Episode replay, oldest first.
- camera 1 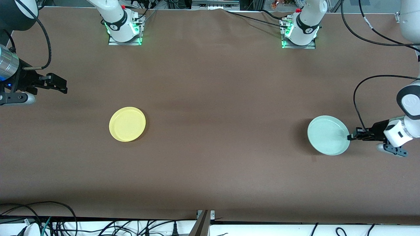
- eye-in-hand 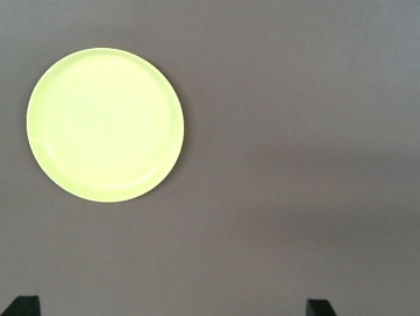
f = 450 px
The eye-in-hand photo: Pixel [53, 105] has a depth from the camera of 21 inches.
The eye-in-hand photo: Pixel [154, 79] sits 21 inches from the camera.
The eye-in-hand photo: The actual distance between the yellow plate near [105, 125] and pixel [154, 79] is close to 3 inches.
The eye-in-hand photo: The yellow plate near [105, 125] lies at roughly 21 inches from the camera.
